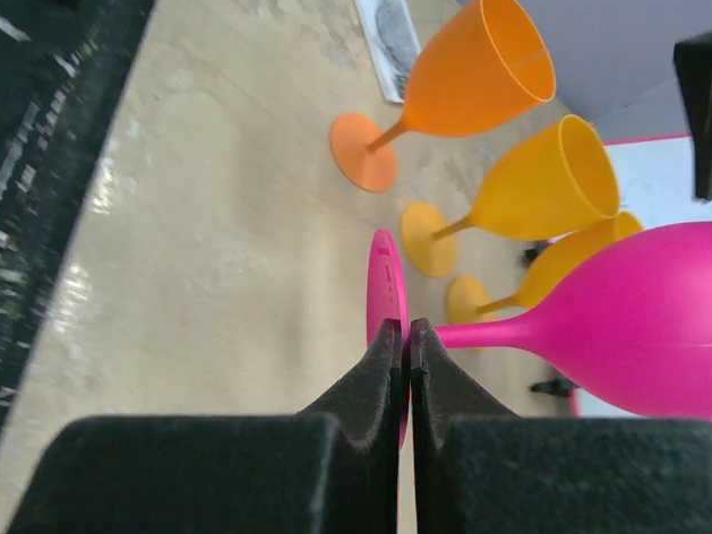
From this vantage point, how far off is the surface at <189, 272>?
A. 123.5 centimeters
B. 62.0 centimeters
C. 31.1 centimeters
C. 31.1 centimeters

Okay, how far behind the surface at <28, 175> does the surface at <340, 169> sit?
A. 8.6 centimeters
B. 14.3 centimeters
C. 23.8 centimeters
B. 14.3 centimeters

How far off is the surface at <668, 342> from whoever took this picture?
A. 14.4 centimeters
B. 6.9 centimeters
C. 30.1 centimeters
D. 3.3 centimeters
A. 14.4 centimeters

How far off is the surface at <659, 251> from whoever took this picture?
A. 23.0 centimeters
B. 15.6 centimeters
B. 15.6 centimeters

Of the surface at <183, 268> and the surface at <619, 102>, is the latter farther from the camera?
A. No
B. Yes
B. Yes

